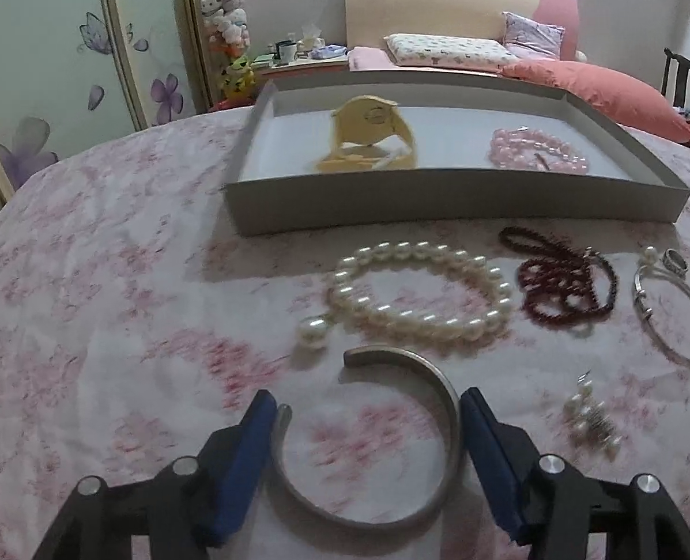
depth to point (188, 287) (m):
0.165
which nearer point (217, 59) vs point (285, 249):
point (285, 249)
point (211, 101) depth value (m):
1.843
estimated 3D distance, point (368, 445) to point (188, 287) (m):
0.115
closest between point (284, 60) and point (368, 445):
point (368, 445)
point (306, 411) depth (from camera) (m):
0.120
